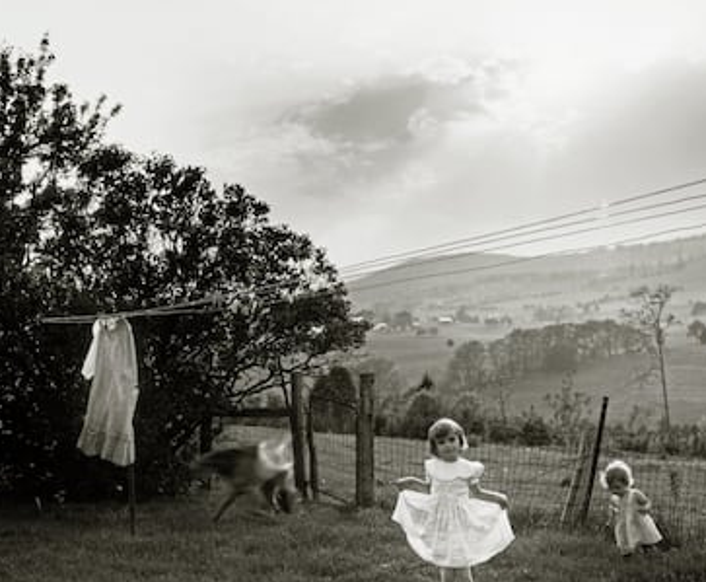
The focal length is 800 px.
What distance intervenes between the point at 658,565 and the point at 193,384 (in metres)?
8.18

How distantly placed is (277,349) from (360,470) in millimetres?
3052

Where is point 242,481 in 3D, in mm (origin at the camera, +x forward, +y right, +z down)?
(11079, -1523, 2644)

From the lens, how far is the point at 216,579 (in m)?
8.20

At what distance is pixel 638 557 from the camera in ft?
27.3

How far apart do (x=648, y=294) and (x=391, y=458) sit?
21.8 m

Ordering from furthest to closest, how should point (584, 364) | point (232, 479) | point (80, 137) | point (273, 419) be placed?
1. point (584, 364)
2. point (80, 137)
3. point (273, 419)
4. point (232, 479)

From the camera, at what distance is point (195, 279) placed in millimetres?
14288

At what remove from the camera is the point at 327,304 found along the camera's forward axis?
14626 mm

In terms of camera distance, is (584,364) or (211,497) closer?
(211,497)

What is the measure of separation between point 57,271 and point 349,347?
5161 mm

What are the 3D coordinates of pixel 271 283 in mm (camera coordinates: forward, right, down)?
(14593, -1451, -122)

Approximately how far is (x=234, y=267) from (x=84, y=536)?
5.66 metres

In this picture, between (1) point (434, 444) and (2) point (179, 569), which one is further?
(2) point (179, 569)

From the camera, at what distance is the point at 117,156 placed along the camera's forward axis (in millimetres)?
15003

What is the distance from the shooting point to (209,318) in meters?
14.0

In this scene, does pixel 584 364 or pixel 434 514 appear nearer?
pixel 434 514

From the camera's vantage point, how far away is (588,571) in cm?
825

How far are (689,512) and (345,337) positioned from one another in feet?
22.0

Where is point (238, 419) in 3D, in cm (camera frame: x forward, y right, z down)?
(1452, -205, 233)

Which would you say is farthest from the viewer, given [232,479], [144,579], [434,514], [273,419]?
[273,419]

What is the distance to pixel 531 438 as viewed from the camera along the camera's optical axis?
82.1 feet

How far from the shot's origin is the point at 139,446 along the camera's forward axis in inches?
491
